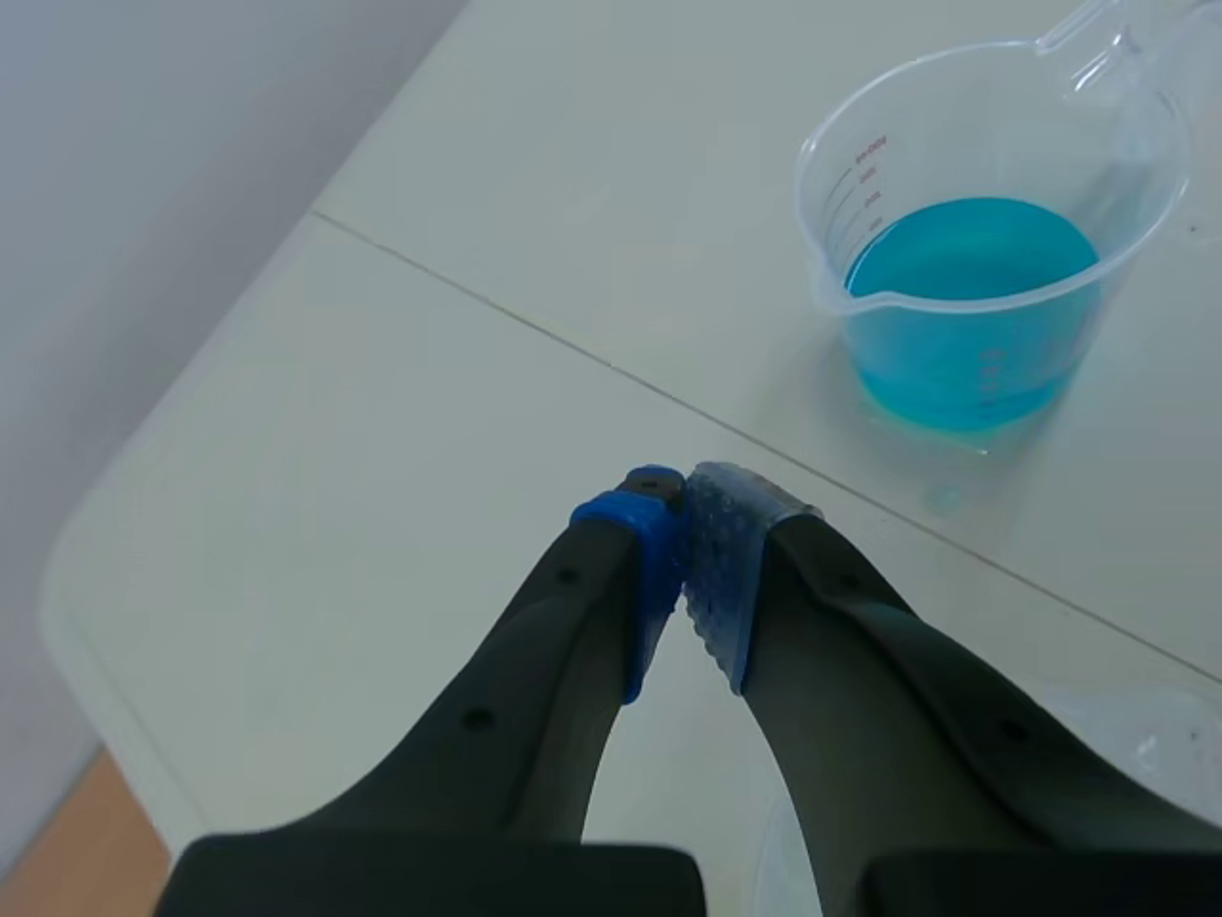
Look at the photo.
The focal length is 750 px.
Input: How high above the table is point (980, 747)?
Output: about 17.7 centimeters
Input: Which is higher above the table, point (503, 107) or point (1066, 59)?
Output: point (1066, 59)
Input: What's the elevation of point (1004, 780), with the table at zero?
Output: about 18.0 centimeters
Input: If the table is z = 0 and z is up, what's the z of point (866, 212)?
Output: about 4.1 centimeters
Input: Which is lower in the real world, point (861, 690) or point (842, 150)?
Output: point (842, 150)
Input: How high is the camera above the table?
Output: about 25.2 centimeters
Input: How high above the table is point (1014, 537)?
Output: about 0.0 centimeters
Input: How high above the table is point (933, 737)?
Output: about 17.5 centimeters
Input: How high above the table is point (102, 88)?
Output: about 6.5 centimeters
